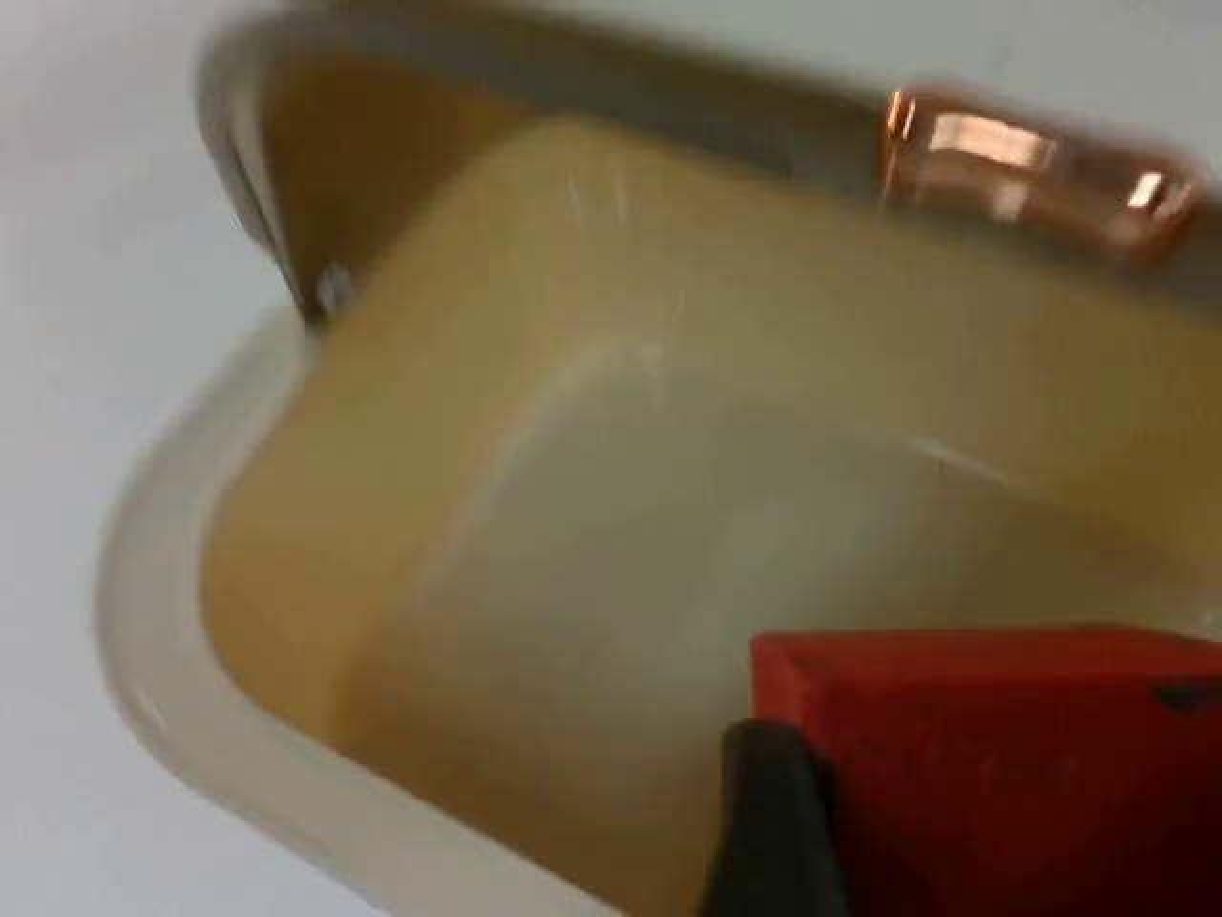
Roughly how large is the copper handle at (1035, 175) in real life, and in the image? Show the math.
True span ≈ 4.4 cm
Opposite edges: (885, 138), (1192, 214)
Span in the image = √((1192 − 885)² + (214 − 138)²) = 316 px
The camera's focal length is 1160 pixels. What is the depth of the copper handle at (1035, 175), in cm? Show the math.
Depth = focal length × true span ÷ span in the image = 1160 × 4.4 ÷ 316 = 16.2 cm
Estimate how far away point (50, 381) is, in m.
0.466
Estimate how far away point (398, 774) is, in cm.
37.8
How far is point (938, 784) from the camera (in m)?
0.111
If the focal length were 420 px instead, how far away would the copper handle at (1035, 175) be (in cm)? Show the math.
Depth = focal length × true span ÷ span in the image = 420 × 4.4 ÷ 316 = 5.8 cm
